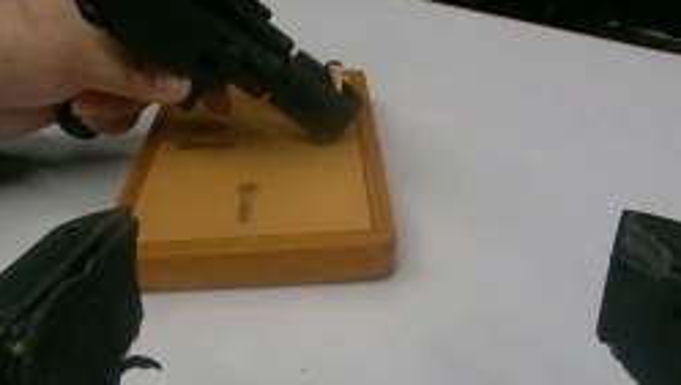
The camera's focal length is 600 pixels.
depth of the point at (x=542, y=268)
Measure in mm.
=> Approx. 249 millimetres.
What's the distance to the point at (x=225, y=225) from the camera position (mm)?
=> Approx. 253 millimetres.
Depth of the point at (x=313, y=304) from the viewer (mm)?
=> Approx. 236 millimetres.
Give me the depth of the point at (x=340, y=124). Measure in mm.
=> Approx. 293 millimetres.
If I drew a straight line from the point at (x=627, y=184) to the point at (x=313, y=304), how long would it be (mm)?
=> Approx. 171 millimetres.
